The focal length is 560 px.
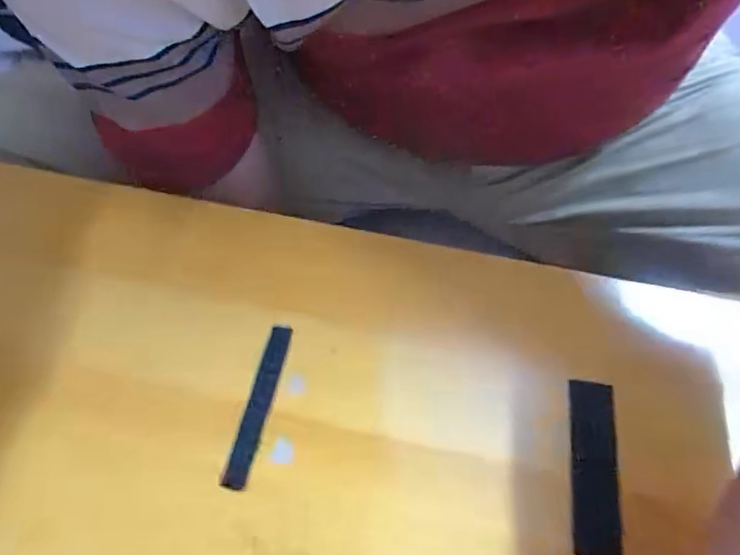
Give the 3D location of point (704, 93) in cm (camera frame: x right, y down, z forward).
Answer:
(22.3, -12.4, 38.2)

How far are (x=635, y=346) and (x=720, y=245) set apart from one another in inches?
6.50

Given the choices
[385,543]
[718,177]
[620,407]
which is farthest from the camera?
[718,177]

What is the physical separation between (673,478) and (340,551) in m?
0.137

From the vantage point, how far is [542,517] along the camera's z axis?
0.241 meters

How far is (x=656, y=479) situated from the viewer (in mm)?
245

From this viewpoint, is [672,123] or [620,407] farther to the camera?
[672,123]

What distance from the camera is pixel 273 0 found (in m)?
0.227

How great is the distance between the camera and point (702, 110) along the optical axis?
0.383m

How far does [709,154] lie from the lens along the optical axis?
15.04 inches

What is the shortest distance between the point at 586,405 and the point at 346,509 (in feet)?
0.375

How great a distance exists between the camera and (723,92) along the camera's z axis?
372mm

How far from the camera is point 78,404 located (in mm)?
263

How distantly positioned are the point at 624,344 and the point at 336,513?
14.9 cm

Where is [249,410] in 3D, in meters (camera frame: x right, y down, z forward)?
(-0.054, 0.058, 0.252)

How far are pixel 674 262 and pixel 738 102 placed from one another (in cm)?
11.1

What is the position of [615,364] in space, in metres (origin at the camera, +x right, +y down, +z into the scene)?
(0.110, 0.038, 0.266)

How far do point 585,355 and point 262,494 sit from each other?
0.157 metres

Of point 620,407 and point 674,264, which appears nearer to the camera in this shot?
point 620,407

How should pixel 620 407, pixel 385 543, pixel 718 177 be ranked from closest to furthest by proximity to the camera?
1. pixel 385 543
2. pixel 620 407
3. pixel 718 177

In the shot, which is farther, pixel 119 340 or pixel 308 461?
pixel 119 340

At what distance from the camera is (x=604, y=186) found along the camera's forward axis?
0.431 meters

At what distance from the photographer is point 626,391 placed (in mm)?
262
